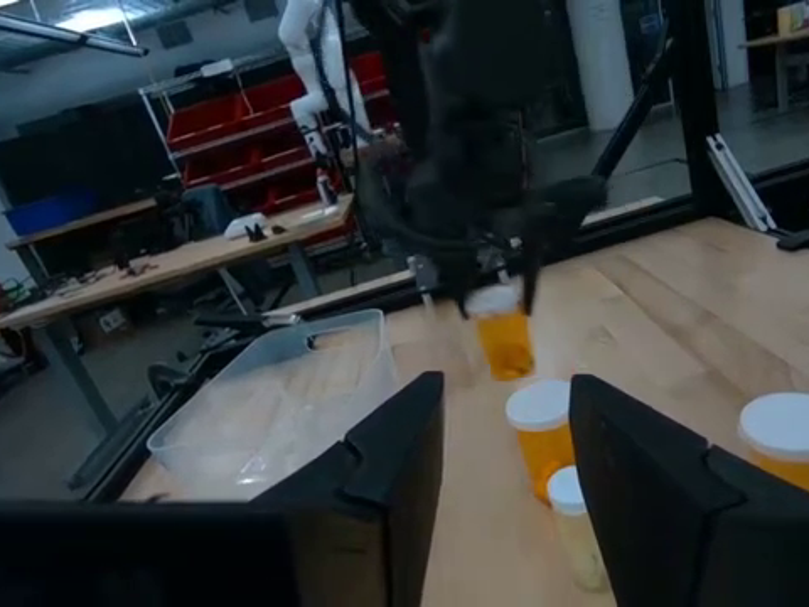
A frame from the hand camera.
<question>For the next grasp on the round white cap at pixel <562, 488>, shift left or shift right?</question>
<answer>Right.</answer>
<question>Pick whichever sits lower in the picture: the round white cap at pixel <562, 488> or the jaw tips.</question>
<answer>The round white cap at pixel <562, 488>.</answer>
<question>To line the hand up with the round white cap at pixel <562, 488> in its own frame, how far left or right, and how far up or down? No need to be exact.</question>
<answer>Right: 1 in, then down: 5 in.</answer>
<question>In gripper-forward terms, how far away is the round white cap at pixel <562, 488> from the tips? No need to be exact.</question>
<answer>About 5 in.</answer>
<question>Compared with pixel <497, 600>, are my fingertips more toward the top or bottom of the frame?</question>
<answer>Top.</answer>
